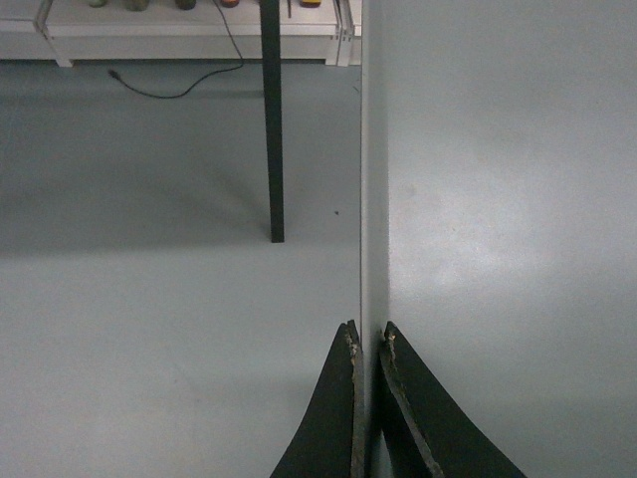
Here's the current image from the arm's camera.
<question>Which is closer to where the photo was taken from, the point at (481, 358) or the point at (420, 435)?</question>
<answer>The closer one is the point at (420, 435).</answer>
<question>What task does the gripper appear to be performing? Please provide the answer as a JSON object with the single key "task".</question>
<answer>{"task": "gripping the edge of a flat, pale grey surface"}</answer>
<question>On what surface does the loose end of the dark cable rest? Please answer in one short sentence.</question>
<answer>The loose end of the dark cable rests on the grey floor.</answer>
<question>From the black table leg at (274, 119), how far is the point at (485, 463)? No need to be exact.</question>
<answer>That's roughly 827 millimetres.</answer>
<question>Depth comparison between the point at (383, 182) and the point at (272, 89): which is farther?</question>
<answer>That would be the point at (272, 89).</answer>
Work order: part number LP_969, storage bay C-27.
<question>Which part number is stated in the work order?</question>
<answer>The part number stated in the work order is LP_969.</answer>
<question>How far into the scene is the black table leg at (274, 119), counting from the camera? No need to be exact.</question>
<answer>About 823 millimetres.</answer>
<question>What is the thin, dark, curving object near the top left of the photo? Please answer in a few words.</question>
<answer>A cable.</answer>
